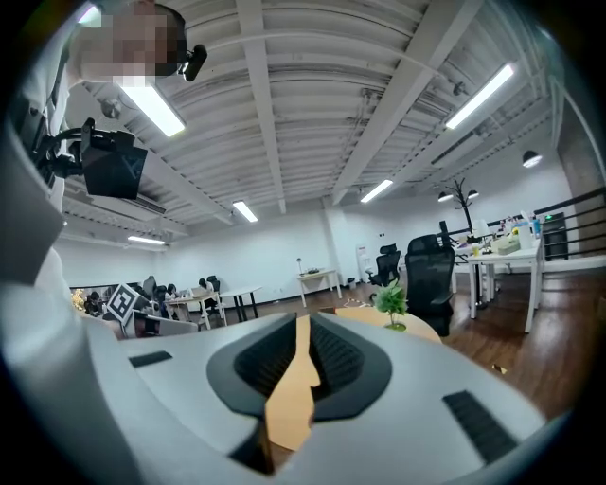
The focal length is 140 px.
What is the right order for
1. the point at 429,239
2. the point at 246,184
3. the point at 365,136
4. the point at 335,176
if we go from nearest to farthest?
the point at 429,239 < the point at 365,136 < the point at 246,184 < the point at 335,176

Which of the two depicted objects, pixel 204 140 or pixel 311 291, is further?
pixel 311 291

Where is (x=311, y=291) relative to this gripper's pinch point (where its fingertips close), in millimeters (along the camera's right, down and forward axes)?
(311, 1520, 4134)

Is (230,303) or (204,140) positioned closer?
(204,140)

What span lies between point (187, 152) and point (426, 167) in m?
5.785

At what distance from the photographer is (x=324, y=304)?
3190 millimetres

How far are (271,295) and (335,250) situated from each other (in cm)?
239.6

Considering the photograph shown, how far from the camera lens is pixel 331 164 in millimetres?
2867

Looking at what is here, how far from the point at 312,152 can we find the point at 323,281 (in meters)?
3.503

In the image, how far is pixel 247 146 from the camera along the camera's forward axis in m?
1.876

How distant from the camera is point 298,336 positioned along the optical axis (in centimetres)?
79.8

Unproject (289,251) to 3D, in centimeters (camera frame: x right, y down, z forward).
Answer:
(-39.7, 34.3, 435.0)

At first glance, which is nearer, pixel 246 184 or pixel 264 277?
pixel 246 184

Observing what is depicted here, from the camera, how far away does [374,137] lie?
1774mm

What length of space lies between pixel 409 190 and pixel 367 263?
362.6 cm

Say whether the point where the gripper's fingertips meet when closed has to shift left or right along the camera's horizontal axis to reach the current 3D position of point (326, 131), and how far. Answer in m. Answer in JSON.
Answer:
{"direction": "right", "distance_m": 0.385}

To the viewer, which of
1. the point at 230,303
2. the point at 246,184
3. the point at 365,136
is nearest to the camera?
the point at 365,136

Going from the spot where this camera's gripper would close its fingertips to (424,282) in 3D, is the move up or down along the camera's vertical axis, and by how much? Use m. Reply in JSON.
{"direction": "down", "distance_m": 0.330}

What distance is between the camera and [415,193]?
15.569 feet

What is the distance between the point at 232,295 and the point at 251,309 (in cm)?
149.7

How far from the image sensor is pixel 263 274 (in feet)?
13.788

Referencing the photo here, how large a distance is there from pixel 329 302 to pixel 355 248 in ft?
6.473

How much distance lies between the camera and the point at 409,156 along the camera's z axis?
2.808 metres

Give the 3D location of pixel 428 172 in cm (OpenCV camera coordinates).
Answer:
(418.1, -223.8, 352.3)

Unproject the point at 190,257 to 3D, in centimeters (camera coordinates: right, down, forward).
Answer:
(-373.9, 56.5, 405.3)

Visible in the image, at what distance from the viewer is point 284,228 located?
4420 millimetres

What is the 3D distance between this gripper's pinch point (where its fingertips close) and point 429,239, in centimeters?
146.9
